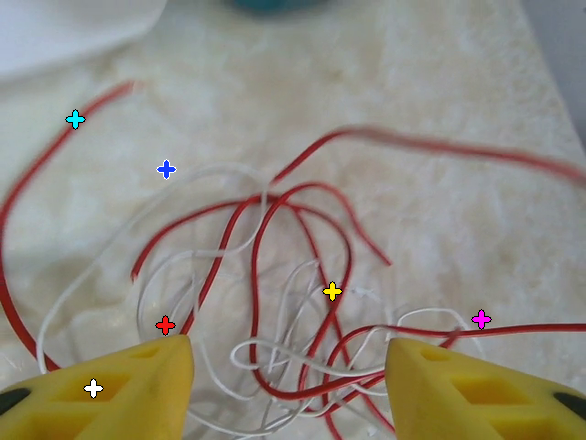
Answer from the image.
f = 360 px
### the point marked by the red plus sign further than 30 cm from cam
no

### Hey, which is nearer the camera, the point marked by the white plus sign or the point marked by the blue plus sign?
point marked by the white plus sign

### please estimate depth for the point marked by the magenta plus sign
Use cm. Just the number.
27.7

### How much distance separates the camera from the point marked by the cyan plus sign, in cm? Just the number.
16.3

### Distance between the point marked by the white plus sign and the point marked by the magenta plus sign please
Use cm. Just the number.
28.2

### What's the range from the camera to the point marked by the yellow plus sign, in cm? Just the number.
21.3

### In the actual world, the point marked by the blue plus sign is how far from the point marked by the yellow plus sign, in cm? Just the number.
11.4

